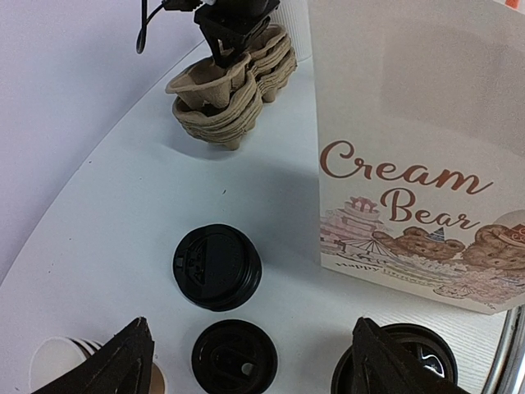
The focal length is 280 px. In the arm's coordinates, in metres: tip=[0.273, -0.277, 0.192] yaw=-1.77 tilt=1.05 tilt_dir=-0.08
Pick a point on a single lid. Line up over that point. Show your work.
Single lid: at (235, 357)
Where the gripper would land: (295, 349)
Gap right in the image ≈ -0.059 m
Gap up in the image ≈ -0.008 m
Image right, in the arm's axes = (cos(yaw), sin(yaw)) = (cos(-1.77), sin(-1.77)) = (-0.198, -0.980)
Image up, in the arm's axes = (-sin(yaw), cos(yaw)) = (0.980, -0.198)
Move = gap right × image right + gap up × image up = -0.059 × (-0.198, -0.980) + (-0.008) × (0.980, -0.198) = (0.004, 0.059) m
Target = tip + move = (0.273, -0.277) + (0.004, 0.059) = (0.277, -0.218) m
Length of the move = √(0.004² + 0.059²) = 0.059 m
Lined up already (within 0.02 m)? 0.059 ≥ 0.02, so no
